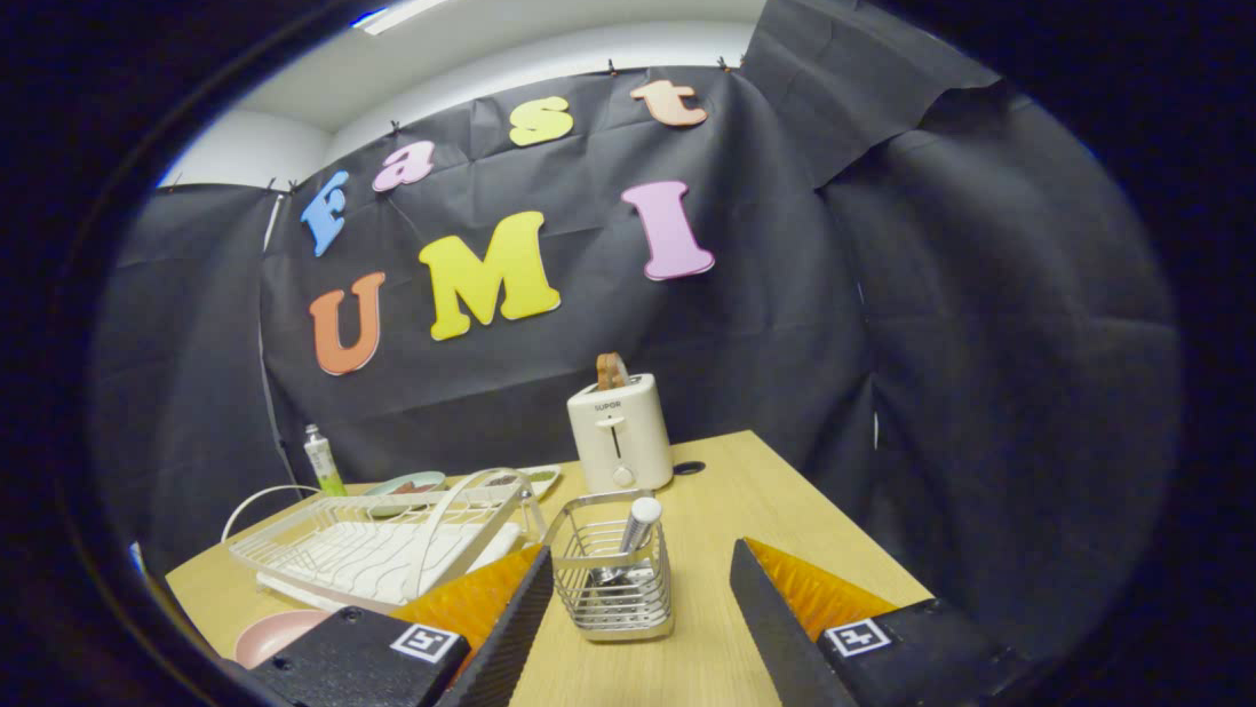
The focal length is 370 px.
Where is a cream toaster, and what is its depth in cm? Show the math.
Position in the image: (620, 430)
Edge pixels: (575, 447), (665, 426)
Apparent span = √((665 - 575)² + (447 - 426)²) = 92 px
Real span ≈ 12.3 cm
Depth = focal length × real span / apparent span = 370 × 12.3 / 92 = 49.5 cm
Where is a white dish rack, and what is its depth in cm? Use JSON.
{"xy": [381, 545], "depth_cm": 36.5}
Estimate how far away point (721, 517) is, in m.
0.392
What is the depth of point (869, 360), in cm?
75.4
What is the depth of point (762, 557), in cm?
12.3
